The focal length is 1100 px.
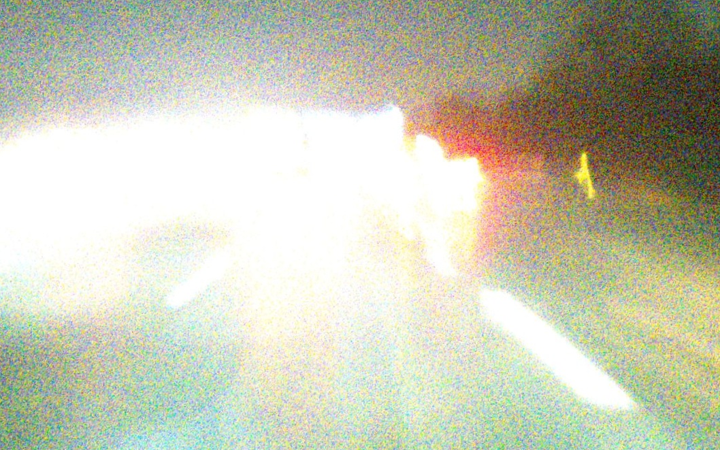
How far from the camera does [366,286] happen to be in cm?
1416

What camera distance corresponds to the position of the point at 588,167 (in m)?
60.3

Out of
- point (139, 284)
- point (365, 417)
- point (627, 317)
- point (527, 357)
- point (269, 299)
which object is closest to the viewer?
point (365, 417)

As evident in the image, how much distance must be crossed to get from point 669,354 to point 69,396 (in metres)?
4.85

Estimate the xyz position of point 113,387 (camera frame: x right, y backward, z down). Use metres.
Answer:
(-1.71, -7.73, 1.07)

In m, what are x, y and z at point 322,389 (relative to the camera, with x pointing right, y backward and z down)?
(-0.26, -7.72, 1.09)

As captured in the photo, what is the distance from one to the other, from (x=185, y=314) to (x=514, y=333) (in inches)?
131

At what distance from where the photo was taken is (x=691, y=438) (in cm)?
635

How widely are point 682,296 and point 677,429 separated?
265 inches

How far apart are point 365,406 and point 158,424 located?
1352mm

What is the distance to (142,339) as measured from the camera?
32.0ft

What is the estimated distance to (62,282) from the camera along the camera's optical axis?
14.8 metres

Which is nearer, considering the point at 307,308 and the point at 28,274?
the point at 307,308

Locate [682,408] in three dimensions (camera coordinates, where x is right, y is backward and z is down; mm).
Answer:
(2105, -7198, 1139)

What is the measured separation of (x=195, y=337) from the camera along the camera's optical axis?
996 cm

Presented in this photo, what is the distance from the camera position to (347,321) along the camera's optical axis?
36.2 ft

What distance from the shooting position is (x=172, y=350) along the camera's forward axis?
9289mm

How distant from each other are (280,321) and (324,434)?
4316 mm

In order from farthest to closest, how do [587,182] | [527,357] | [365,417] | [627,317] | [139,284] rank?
[587,182] → [139,284] → [627,317] → [527,357] → [365,417]

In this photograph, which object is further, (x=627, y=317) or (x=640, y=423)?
(x=627, y=317)

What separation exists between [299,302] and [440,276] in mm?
3705

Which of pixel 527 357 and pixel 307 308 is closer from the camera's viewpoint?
pixel 527 357

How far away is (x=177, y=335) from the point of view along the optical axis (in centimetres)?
1019
